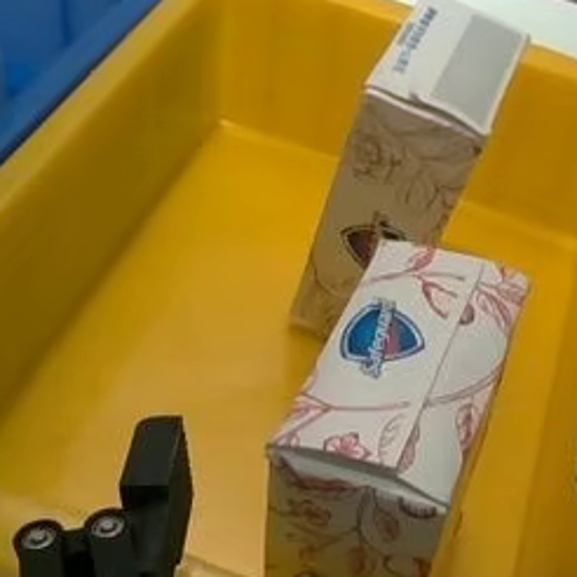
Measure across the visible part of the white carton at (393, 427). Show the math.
Actual span ≈ 3.3 cm
Opposite edges: (299, 394), (472, 456)
Span in pixels = √((472 - 299)² + (456 - 394)²) = 184 px
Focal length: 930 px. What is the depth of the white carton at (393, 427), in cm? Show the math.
Distance = focal length × actual span / span in pixels = 930 × 3.3 / 184 = 16.7 cm
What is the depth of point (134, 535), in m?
0.152
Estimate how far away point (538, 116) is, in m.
0.328
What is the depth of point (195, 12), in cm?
31.7
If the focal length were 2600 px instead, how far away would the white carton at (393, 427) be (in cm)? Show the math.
Distance = focal length × actual span / span in pixels = 2600 × 3.3 / 184 = 46.6 cm
